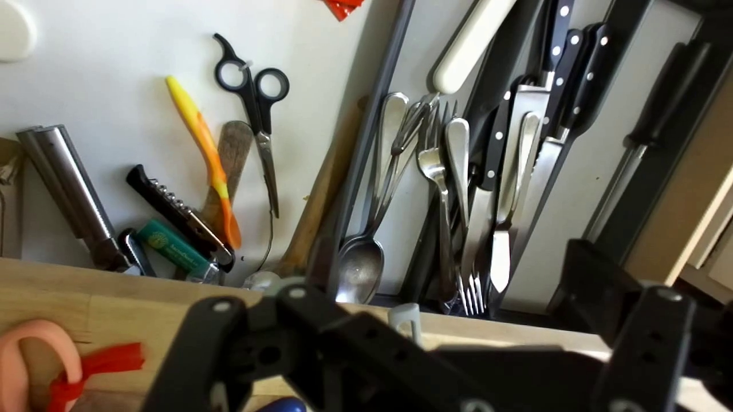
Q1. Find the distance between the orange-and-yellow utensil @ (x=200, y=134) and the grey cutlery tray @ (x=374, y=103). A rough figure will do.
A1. roughly 15cm

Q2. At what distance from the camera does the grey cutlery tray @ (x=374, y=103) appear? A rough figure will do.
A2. roughly 37cm

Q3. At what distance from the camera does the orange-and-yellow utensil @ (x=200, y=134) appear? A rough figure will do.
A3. roughly 37cm

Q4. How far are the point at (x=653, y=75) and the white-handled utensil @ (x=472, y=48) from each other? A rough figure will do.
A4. roughly 22cm

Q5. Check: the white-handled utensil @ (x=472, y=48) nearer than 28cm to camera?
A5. no

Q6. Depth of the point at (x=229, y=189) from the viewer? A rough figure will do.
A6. roughly 40cm

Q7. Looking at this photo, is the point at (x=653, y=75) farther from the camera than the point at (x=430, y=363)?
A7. yes

